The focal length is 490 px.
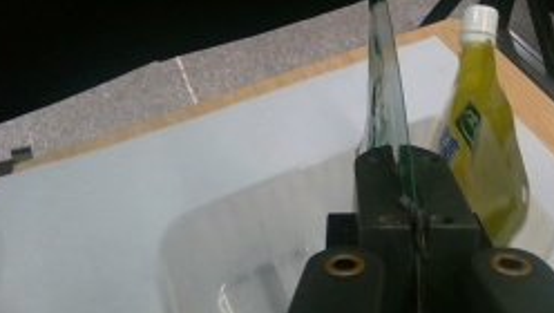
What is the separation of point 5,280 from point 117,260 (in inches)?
3.55

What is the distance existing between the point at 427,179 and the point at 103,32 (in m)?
1.296

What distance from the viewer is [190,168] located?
0.484 metres

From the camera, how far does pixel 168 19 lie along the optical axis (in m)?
1.300

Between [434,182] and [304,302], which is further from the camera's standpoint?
[434,182]

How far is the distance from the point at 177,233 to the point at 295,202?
85 millimetres

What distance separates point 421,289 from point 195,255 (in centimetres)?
29.1

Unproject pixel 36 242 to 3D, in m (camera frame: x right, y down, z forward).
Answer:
(-0.204, 0.075, 0.456)

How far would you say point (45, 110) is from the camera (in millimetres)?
1579

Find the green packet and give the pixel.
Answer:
[385, 92]

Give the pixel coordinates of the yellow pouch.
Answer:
[481, 144]

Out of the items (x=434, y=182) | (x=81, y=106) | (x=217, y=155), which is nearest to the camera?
(x=434, y=182)

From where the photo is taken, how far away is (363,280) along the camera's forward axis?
0.067m

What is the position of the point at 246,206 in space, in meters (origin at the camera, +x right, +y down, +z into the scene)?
(-0.020, 0.035, 0.349)

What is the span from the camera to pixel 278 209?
1.182ft

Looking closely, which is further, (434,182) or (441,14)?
(441,14)

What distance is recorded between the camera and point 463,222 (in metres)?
0.076

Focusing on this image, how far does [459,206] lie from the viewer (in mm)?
81

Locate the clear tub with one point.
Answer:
(240,249)

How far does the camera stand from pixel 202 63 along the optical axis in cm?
161.7

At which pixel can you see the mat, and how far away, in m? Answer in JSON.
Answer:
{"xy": [72, 226], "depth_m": 0.461}
